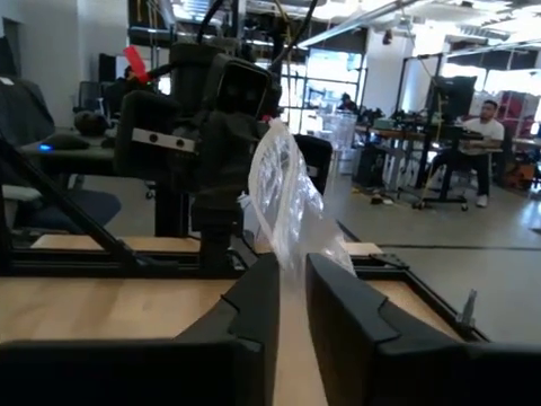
Prompt: Which is nearer in depth, point (454, 169) or point (366, 229)? Tell me briefly.
Response: Point (366, 229), by the look of it.

Prompt: Who is nearer to the camera, point (40, 106) or point (334, 370)? Tell me briefly.
Response: Going with point (334, 370).

Prompt: How far off is point (405, 158) from whoever took this picture? Tell me briefly.
Response: I'd estimate 4.76 metres.

Prompt: Need to know if point (481, 132) is further from the camera than point (107, 275). Write 1 for yes and 0 for no.
Response: 1

